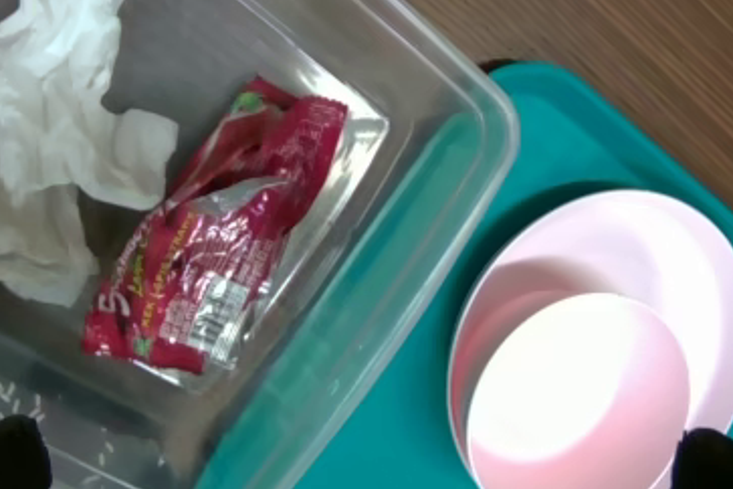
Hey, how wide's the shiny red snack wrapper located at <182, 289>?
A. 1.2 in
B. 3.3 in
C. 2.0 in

C

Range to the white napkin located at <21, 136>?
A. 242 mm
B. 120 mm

A

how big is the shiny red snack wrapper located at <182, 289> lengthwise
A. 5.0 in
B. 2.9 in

A

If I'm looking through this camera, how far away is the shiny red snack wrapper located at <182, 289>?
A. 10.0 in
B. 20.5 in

A

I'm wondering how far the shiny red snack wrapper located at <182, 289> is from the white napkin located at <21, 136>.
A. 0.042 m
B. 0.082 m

B

